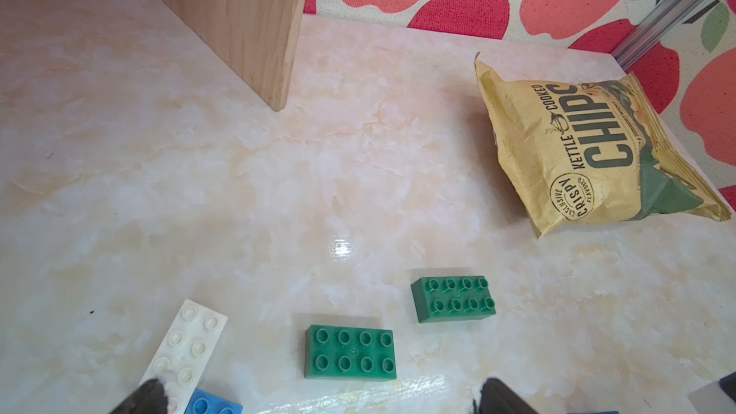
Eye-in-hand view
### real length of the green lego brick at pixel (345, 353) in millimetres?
Approximately 65 mm.

